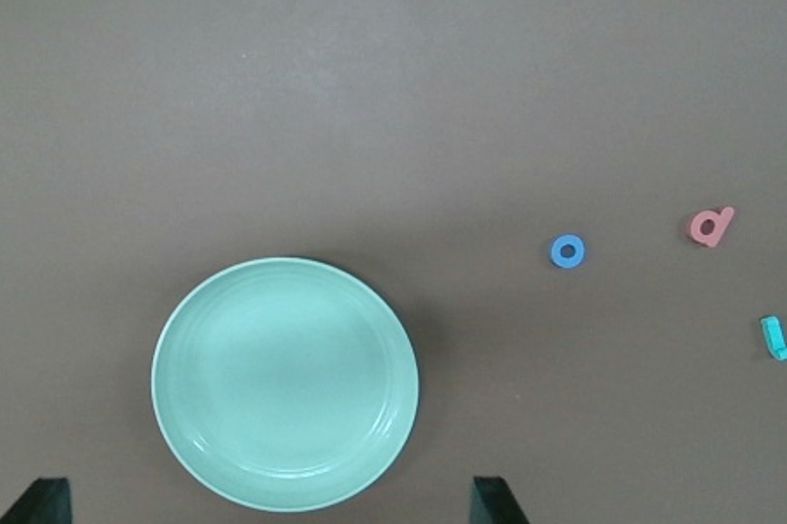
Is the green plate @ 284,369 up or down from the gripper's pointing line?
Down
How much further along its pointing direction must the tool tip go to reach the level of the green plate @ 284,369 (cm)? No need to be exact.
35 centimeters
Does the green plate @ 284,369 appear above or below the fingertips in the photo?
Above
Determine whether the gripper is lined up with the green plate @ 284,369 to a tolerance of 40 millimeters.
No
